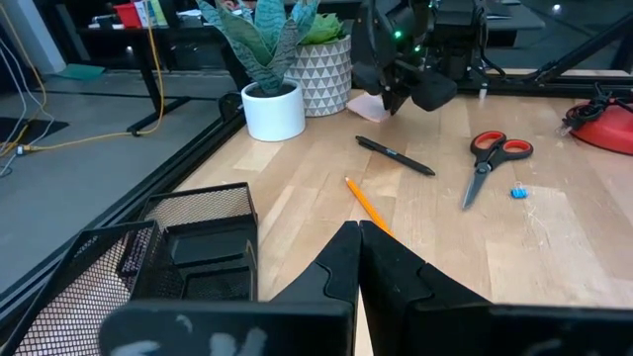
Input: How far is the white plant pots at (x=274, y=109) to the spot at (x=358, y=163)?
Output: Around 15.8 centimeters.
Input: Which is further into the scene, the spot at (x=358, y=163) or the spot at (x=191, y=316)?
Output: The spot at (x=358, y=163).
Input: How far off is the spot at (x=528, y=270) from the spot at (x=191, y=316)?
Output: Around 33.4 centimeters.
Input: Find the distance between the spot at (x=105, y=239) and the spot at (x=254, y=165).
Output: Around 26.3 centimeters.
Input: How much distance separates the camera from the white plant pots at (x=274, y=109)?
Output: Around 49.9 centimeters.
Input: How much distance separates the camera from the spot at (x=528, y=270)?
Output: Around 29.0 centimeters.
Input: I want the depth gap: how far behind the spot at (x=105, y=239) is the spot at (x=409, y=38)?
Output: Around 16.9 centimeters.
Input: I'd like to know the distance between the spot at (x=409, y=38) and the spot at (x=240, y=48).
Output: Around 23.8 centimeters.
